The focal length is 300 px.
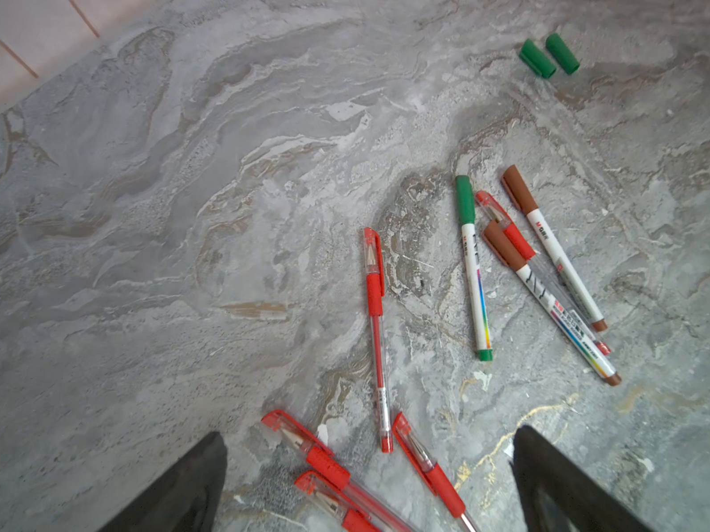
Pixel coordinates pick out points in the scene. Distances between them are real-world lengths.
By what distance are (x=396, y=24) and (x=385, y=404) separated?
337mm

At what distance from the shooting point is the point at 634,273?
9.20 inches

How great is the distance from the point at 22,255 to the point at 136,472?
0.563ft

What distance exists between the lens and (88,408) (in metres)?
0.201

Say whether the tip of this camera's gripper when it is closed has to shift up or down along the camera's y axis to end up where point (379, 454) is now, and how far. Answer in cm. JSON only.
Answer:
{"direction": "down", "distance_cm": 6.4}

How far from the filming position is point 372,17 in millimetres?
308

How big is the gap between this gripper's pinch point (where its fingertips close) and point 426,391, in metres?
0.124

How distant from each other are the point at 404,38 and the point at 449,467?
0.356 metres

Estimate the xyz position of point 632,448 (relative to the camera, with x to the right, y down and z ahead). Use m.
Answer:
(0.194, 0.119, 0.196)

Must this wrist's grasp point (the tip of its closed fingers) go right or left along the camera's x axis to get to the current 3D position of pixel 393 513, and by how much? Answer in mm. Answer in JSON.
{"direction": "right", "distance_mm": 20}

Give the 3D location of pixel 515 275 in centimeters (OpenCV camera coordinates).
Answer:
(12.9, 0.8, 23.2)

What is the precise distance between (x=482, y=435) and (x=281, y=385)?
141 mm

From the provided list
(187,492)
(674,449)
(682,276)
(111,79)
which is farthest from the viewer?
(111,79)

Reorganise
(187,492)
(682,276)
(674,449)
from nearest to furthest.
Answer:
(187,492), (674,449), (682,276)

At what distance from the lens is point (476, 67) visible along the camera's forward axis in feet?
0.960

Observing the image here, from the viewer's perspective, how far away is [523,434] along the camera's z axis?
8.5 cm

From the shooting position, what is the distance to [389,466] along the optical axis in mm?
192

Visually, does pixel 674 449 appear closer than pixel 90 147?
Yes

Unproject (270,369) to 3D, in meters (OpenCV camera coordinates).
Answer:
(-0.058, 0.067, 0.209)

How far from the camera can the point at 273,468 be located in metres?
0.191

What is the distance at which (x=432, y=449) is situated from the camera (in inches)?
7.70

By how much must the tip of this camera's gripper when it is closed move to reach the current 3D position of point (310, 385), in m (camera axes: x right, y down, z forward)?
(-0.035, 0.025, 0.112)

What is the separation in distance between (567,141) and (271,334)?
1.001ft

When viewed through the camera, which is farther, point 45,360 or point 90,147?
point 90,147

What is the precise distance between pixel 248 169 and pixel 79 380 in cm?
18.0

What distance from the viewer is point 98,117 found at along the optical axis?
26.7cm

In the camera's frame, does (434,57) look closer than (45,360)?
No
